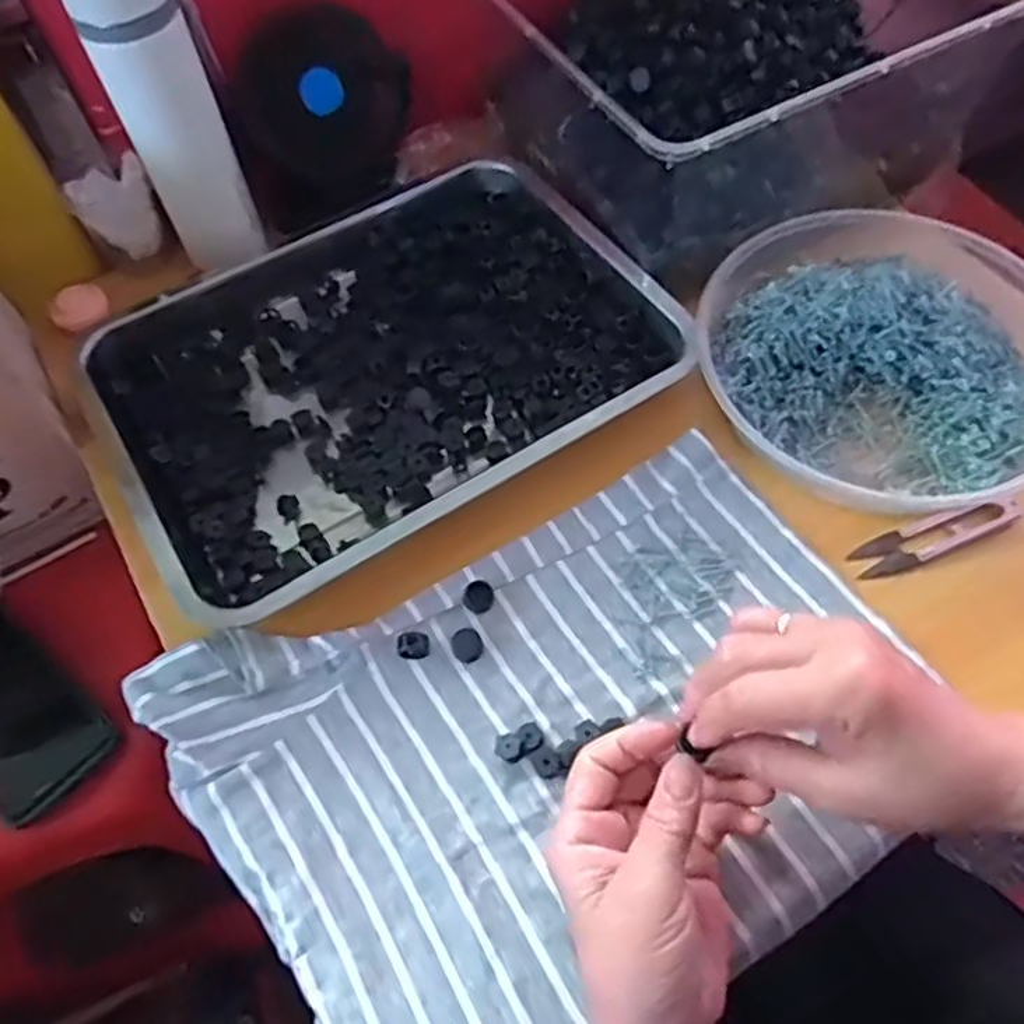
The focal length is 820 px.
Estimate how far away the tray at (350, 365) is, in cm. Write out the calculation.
Endpoints: (149, 551), (650, 274)
Actual span ≈ 37.3 cm
Apparent span = √((650 - 149)² + (551 - 274)²) = 572 px
Depth = focal length · actual span / apparent span = 820 · 37.3 / 572 = 53.5 cm
